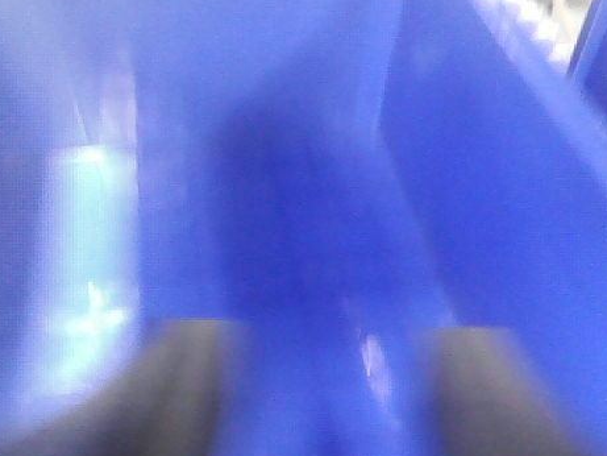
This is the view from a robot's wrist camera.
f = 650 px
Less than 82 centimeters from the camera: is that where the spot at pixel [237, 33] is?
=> yes
